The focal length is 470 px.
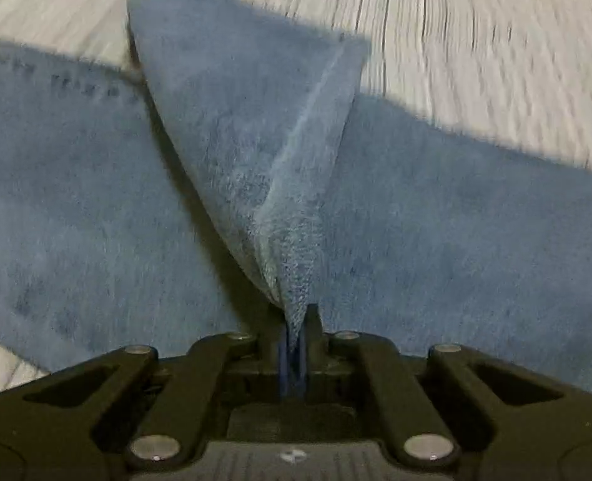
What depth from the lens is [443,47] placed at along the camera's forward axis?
1.064 ft

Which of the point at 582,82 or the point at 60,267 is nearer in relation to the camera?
the point at 60,267

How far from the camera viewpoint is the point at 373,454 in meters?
0.07

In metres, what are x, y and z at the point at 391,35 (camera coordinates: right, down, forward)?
(0.072, -0.153, 0.324)

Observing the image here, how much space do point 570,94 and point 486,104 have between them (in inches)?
3.77

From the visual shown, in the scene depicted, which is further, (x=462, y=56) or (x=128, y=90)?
(x=462, y=56)

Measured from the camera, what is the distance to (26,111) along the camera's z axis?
235 millimetres

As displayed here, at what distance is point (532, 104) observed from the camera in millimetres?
307

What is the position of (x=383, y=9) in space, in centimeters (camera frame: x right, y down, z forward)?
(7.0, -18.4, 34.0)

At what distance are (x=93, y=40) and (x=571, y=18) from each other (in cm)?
44.8

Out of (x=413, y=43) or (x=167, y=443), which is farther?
(x=413, y=43)

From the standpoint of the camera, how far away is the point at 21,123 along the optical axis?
231 mm

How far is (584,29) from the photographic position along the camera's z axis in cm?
37.8

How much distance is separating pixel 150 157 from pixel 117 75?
0.223 feet

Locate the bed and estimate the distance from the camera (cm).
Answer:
(520,9), 37.2 cm

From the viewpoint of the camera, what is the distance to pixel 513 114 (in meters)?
0.30

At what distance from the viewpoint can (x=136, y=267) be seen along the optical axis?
203mm

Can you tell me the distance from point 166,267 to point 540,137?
258mm
